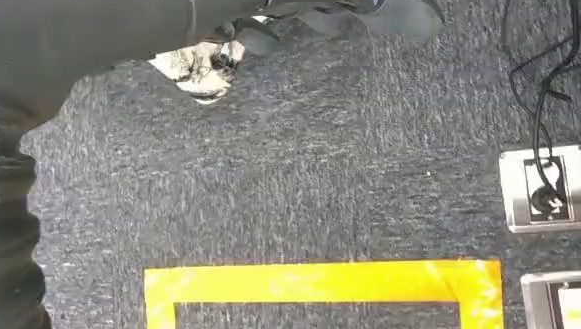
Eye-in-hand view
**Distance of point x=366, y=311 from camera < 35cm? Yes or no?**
No

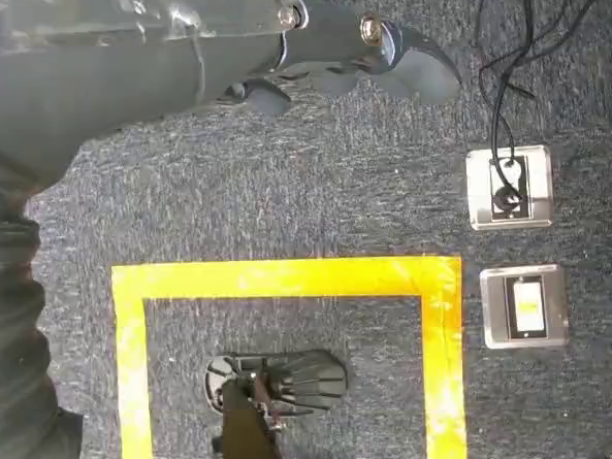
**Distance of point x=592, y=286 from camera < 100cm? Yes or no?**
Yes

